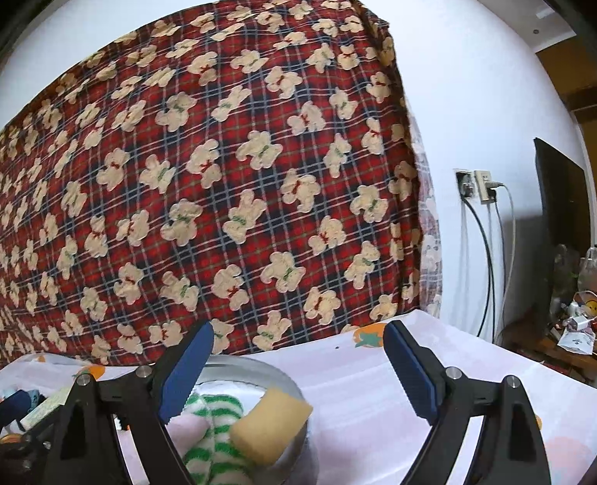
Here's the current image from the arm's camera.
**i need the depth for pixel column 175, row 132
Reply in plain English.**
It's about 34.6 cm away.

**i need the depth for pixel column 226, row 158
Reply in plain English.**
It's about 35.6 cm away.

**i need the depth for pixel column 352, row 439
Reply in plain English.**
It's about 17.6 cm away.

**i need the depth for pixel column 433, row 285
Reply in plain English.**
It's about 41.8 cm away.

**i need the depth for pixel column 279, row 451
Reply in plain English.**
It's about 10.9 cm away.

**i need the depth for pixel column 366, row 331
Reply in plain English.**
It's about 41.8 cm away.

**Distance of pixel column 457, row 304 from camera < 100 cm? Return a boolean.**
true

